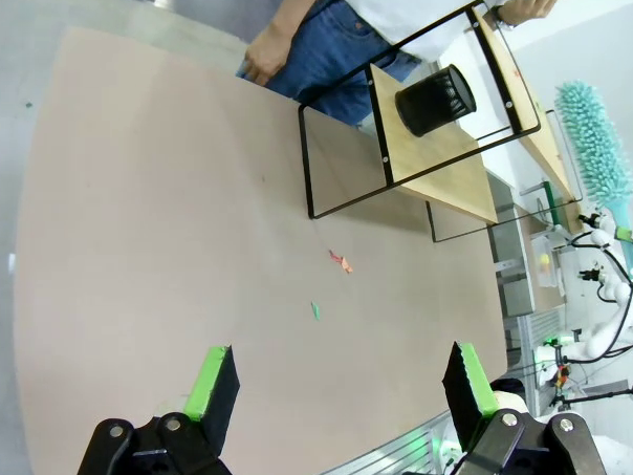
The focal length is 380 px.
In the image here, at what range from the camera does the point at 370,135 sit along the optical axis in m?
0.78

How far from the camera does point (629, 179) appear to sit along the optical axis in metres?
0.54

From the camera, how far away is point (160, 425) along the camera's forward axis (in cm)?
8.7

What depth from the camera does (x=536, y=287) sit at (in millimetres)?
1842

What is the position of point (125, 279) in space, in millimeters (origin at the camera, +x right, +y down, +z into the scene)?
(-205, 44, 371)

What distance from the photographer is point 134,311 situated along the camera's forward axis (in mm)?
370

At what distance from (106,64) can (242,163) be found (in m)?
0.24

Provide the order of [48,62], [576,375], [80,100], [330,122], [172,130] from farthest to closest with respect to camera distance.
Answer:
[576,375], [48,62], [330,122], [172,130], [80,100]

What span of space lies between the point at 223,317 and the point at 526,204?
7.078 ft

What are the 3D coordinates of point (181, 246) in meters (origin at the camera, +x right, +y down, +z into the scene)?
(-0.159, 0.011, 0.429)

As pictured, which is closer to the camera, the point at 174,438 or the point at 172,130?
the point at 174,438

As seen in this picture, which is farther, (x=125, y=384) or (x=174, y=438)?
(x=125, y=384)

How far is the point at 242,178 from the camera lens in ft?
1.70

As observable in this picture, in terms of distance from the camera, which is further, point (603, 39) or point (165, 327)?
point (603, 39)

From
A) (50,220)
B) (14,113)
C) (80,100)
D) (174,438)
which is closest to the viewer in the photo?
(174,438)

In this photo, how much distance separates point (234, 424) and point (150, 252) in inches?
8.87

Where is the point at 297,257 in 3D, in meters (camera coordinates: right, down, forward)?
(-0.028, 0.029, 0.552)

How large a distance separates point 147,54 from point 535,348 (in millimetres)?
2164

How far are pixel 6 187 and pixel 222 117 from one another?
2.644 ft

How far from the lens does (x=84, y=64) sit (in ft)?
1.24

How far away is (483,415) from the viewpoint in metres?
0.09

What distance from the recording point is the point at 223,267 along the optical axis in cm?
46.3

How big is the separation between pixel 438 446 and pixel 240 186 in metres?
0.87
